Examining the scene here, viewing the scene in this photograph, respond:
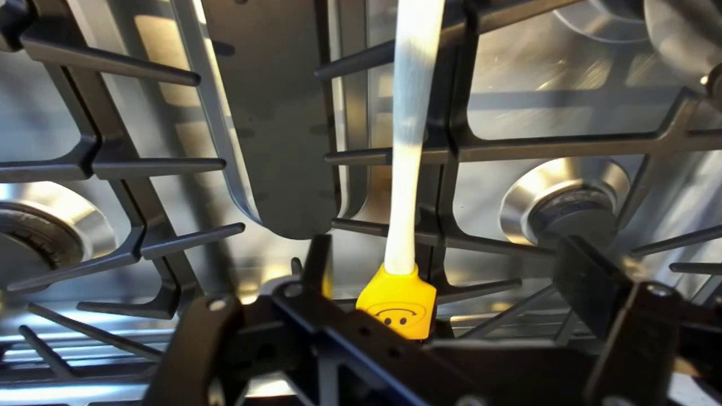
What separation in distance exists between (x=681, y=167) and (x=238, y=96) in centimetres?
36.6

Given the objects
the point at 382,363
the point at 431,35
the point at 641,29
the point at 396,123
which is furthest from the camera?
the point at 641,29

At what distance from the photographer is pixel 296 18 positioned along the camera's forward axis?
0.23 meters

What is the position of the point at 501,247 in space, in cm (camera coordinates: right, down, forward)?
(10.1, 3.2, 30.6)

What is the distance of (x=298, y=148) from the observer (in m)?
0.29

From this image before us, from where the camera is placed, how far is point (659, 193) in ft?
1.23

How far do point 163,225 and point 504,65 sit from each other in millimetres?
276

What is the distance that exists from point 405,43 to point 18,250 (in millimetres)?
349

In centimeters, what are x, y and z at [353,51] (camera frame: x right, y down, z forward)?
(-0.7, -10.1, 27.3)

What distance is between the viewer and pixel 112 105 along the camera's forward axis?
0.818 ft

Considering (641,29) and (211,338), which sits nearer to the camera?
(211,338)

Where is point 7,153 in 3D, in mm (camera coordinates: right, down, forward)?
(-277, -40, 322)

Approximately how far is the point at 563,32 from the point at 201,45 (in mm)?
240

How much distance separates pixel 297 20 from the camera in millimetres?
235

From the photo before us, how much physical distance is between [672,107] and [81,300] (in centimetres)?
53.3

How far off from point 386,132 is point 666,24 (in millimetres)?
181

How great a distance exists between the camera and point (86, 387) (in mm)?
409

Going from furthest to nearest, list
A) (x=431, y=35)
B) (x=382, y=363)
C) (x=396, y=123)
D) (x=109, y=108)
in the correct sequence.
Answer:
(x=109, y=108), (x=396, y=123), (x=431, y=35), (x=382, y=363)

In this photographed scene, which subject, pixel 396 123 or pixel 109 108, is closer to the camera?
pixel 396 123

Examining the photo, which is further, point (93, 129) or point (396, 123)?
point (93, 129)

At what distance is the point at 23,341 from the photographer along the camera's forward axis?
0.43 meters

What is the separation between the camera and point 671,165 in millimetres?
355

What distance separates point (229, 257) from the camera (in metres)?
0.42
